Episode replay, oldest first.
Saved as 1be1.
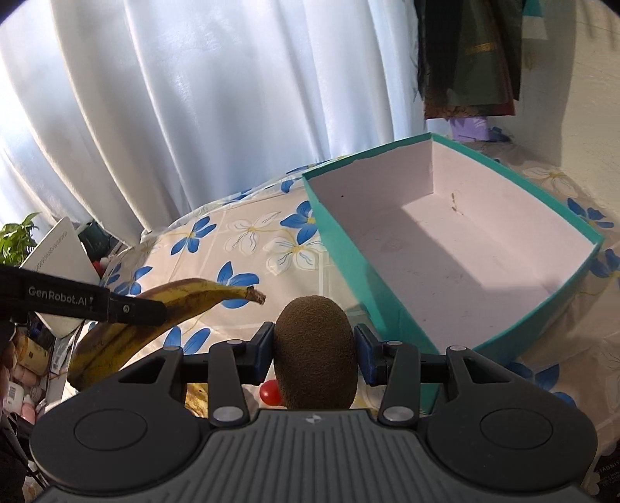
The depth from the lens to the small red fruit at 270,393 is 25.3 cm.
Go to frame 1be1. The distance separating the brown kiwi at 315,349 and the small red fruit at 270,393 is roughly 17.1 cm.
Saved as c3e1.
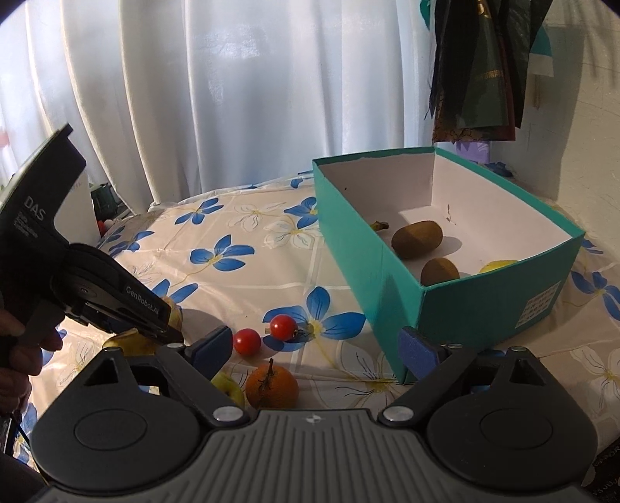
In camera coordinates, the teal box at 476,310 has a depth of 18.1 cm.
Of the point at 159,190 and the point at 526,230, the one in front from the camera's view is the point at 526,230.
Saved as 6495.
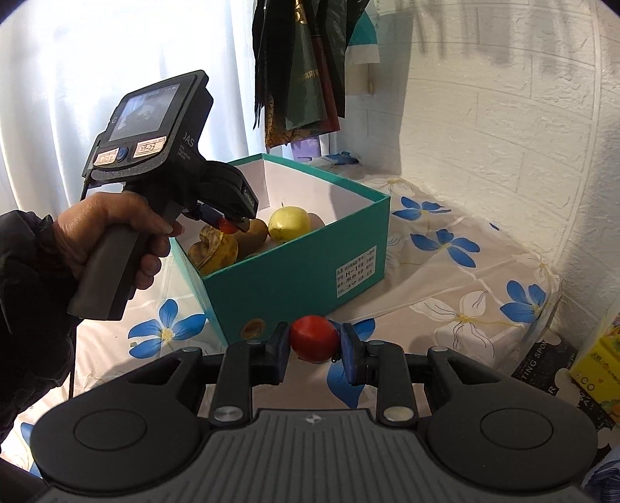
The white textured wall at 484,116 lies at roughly 36.7 cm from the camera.
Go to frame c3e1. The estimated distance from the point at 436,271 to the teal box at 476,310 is 10.6 cm.
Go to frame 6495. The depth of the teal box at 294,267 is 24.7 cm.
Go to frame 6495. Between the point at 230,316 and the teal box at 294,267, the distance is 6.9 cm.
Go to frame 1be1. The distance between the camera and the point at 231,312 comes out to 36.9 cm.
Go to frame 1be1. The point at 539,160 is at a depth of 43.0 cm.
